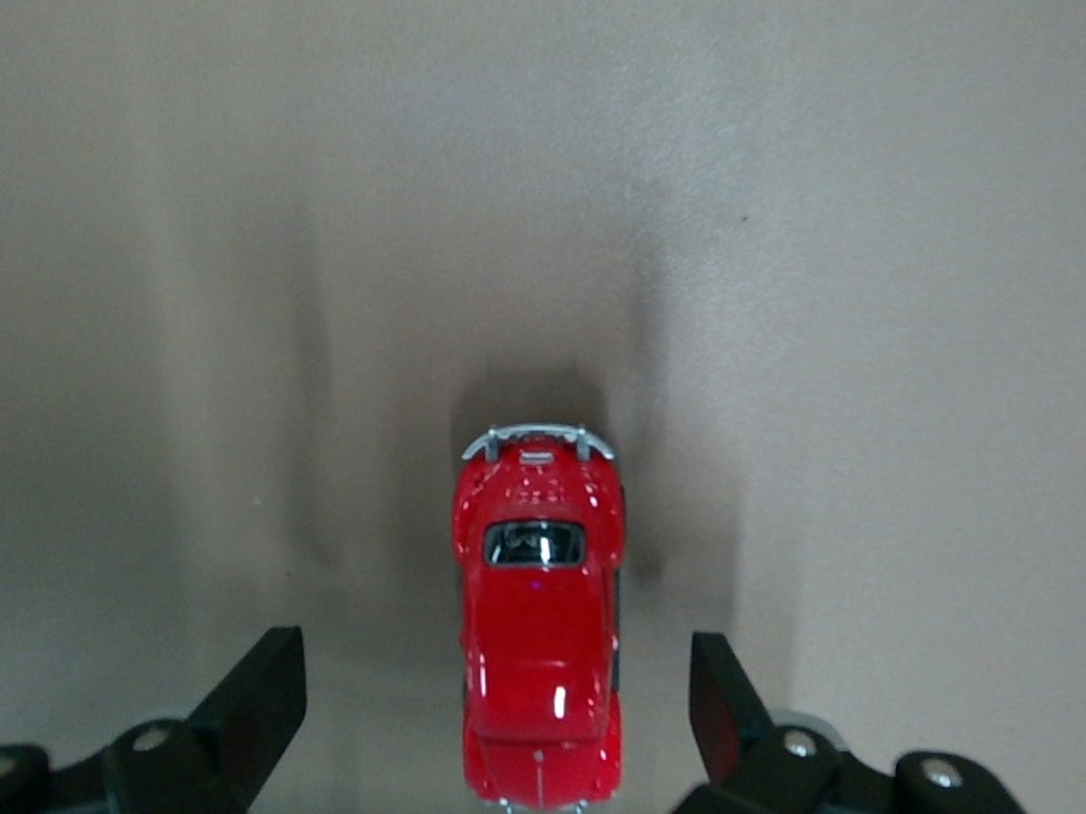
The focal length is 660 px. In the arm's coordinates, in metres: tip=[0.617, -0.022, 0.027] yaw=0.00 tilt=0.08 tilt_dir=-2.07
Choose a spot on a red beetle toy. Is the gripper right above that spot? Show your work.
Red beetle toy: pixel (538, 652)
Spot straight below the gripper: (504, 648)
Gap right in the picture ≈ 0.009 m
Gap up in the picture ≈ 0.007 m
Picture right, in the arm's axes = (cos(yaw), sin(yaw)) = (cos(0.00), sin(0.00)) = (1.000, 0.000)
Picture up, in the arm's axes = (-sin(yaw), cos(yaw)) = (0.000, 1.000)
Move = gap right × picture right + gap up × picture up = 0.009 × (1.000, 0.000) + 0.007 × (0.000, 1.000) = (0.009, 0.007) m
Goal = tip + move = (0.617, -0.022) + (0.009, 0.007) = (0.626, -0.015) m
Length of the move = √(0.009² + 0.007²) = 0.011 m
Lined up (within 0.02 m)? 0.011 < 0.02, so yes
